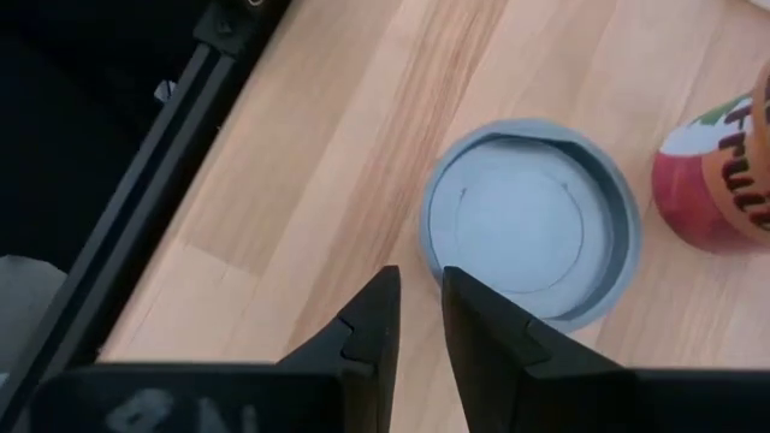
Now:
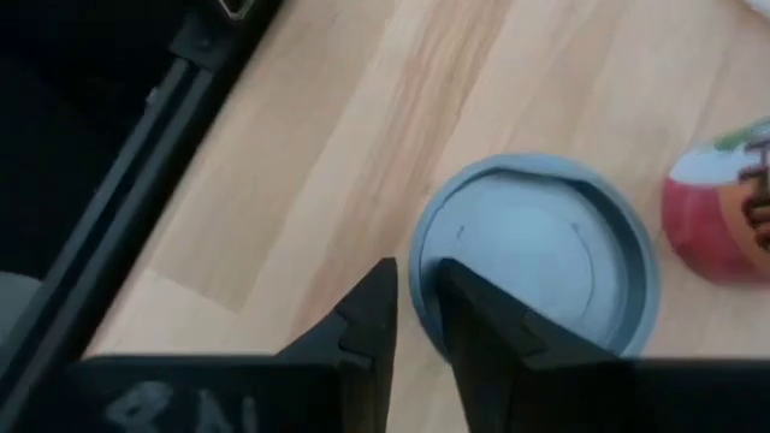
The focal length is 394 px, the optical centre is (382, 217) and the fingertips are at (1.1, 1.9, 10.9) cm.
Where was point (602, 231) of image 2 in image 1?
[590, 190]
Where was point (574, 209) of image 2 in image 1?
[565, 171]
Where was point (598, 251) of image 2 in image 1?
[587, 207]
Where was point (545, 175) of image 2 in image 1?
[543, 139]
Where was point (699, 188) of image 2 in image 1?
[686, 160]
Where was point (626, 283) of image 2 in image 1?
[614, 235]
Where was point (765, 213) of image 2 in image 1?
[742, 179]
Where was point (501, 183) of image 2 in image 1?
[499, 147]
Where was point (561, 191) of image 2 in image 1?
[554, 155]
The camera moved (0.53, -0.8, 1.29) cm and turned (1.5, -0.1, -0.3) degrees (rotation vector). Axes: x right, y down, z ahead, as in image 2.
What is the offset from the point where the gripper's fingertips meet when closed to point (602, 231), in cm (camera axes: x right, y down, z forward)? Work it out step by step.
In image 1: (590, 190)
Lens distortion: small
With the camera's turn undone = (590, 190) rotated by (-1.5, 0.1, 0.3) degrees = (591, 201)
Disparity in y = 201 − 231 = -30 px
Pixels from centre = 201 − 217 = -16 px
Depth = (focal length × move down − pixels from centre × move ahead) / disparity = (394 × (-0.8) − (-16) × 1.29) / (-30) = (-315.2 − (-20.64)) / (-30) = -294.56 / (-30) = 9.8 cm
Right of the camera = (x − centre x) × depth / focal length = (602 − 382) × 9.8 / 394 = 5.5 cm
Down from the camera = (y − centre y) × depth / focal length = (231 − 217) × 9.8 / 394 = 0.3 cm
Offset = (right, down, depth) − fingertips = (5.5, 0.3, 9.8) − (1.1, 1.9, 10.9) = (4.4, -1.6, -1.1) cm
Between the fingers? no
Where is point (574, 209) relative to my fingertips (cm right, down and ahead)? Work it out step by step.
In image 1: (565, 171)
Lens distortion: small
With the camera's turn undone = (565, 171) rotated by (-1.5, 0.1, 0.3) degrees = (566, 182)
Disparity in y = 182 − 209 = -27 px
Pixels from centre = 182 − 217 = -35 px
Depth = (focal length × move down − pixels from centre × move ahead) / disparity = (394 × (-0.8) − (-35) × 1.29) / (-27) = (-315.2 − (-45.15)) / (-27) = -270.05 / (-27) = 10.0 cm
Right of the camera = (x − centre x) × depth / focal length = (574 − 382) × 10.0 / 394 = 4.9 cm
Down from the camera = (y − centre y) × depth / focal length = (209 − 217) × 10.0 / 394 = -0.2 cm
Offset = (right, down, depth) − fingertips = (4.9, -0.2, 10.0) − (1.1, 1.9, 10.9) = (3.8, -2.1, -0.9) cm
Between the fingers? no
